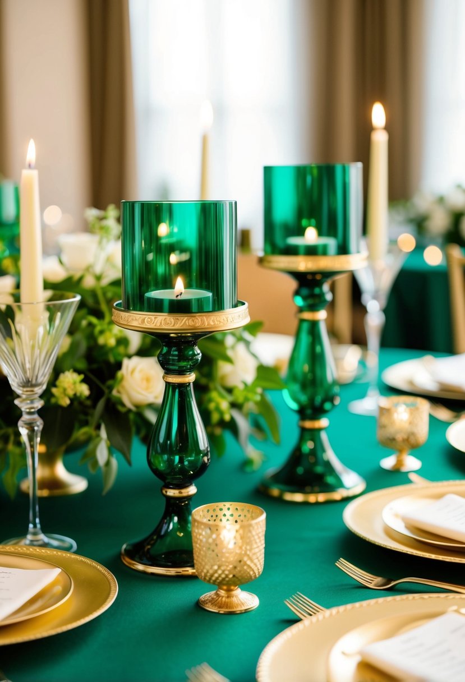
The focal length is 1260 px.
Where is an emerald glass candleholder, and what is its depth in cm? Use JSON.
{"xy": [178, 327], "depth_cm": 111.6}
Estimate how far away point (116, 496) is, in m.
1.371
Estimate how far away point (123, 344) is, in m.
1.387
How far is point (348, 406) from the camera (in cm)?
176.3
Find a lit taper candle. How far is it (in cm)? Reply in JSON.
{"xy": [31, 232], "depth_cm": 123.5}
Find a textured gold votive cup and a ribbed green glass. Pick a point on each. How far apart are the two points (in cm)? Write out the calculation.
Textured gold votive cup: at (228, 554), depth: about 105.2 cm
Ribbed green glass: at (179, 254), depth: about 113.5 cm
Difference in the image plane: about 25.9 cm
Depth difference = 113.5 - 105.2 = 8.3 cm
Distance = sqrt(difference in the image plane^2 + depth difference^2) = sqrt(25.9^2 + 8.3^2) = 27.2 cm
